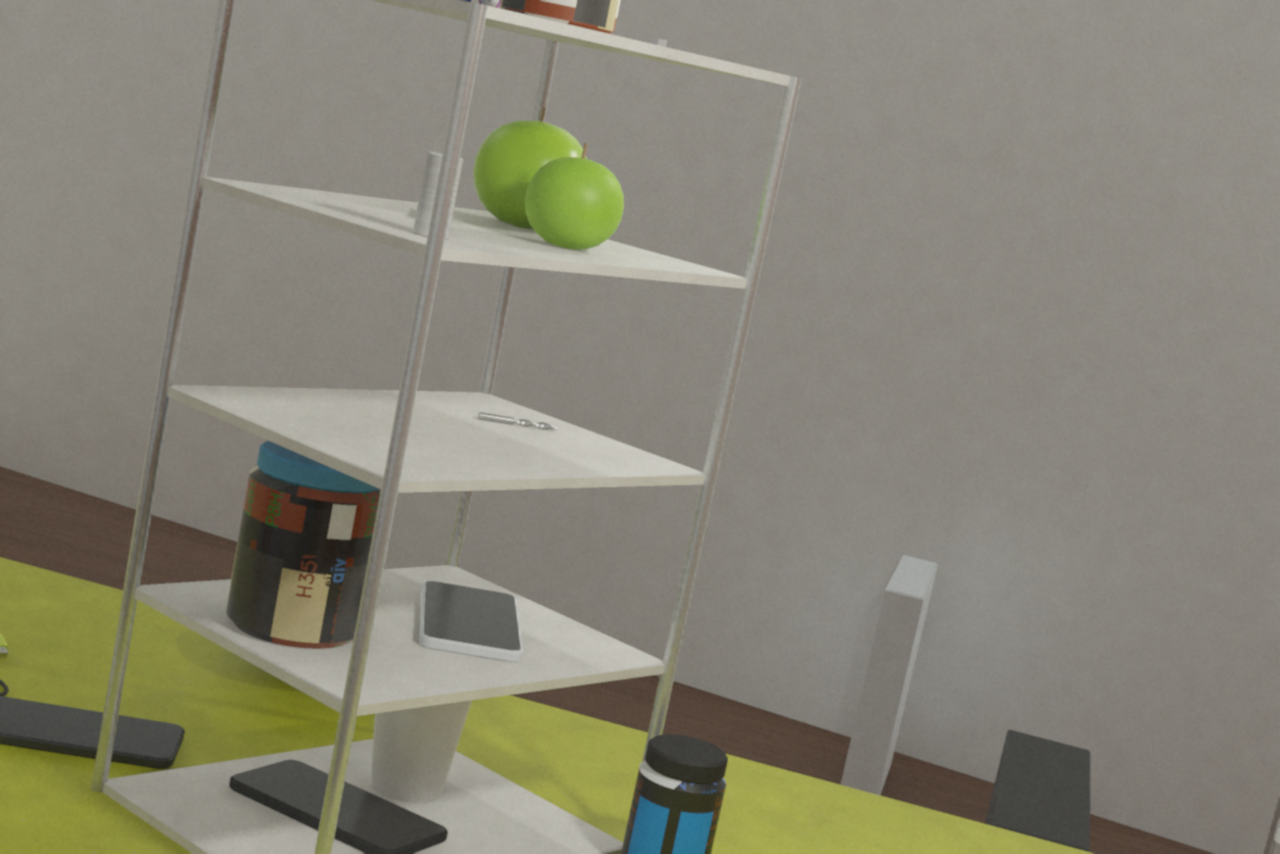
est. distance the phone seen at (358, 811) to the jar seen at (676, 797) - 0.22 meters.
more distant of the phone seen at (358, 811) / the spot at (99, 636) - The spot at (99, 636).
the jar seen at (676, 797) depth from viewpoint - 1.33 meters.
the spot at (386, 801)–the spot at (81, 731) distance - 0.23 meters.
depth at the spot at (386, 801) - 1.38 meters.
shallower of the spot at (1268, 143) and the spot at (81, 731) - The spot at (81, 731).
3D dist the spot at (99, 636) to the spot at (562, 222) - 0.64 meters.
